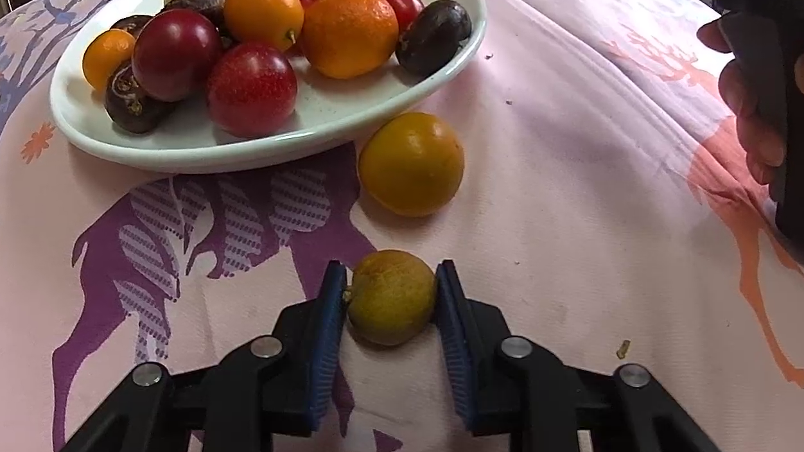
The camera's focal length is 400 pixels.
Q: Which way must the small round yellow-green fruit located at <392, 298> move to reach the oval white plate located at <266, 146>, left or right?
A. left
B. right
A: A
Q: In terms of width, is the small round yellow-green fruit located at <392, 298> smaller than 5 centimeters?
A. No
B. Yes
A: B
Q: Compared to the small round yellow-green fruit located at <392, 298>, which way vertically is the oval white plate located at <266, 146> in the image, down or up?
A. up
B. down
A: A
